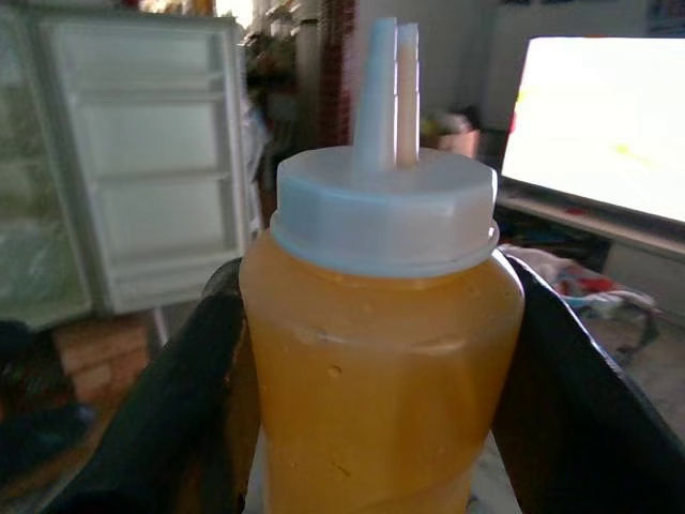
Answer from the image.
Say which is more distant from the camera: the spot at (78, 296) or the bottle at (379, 352). -> The spot at (78, 296)
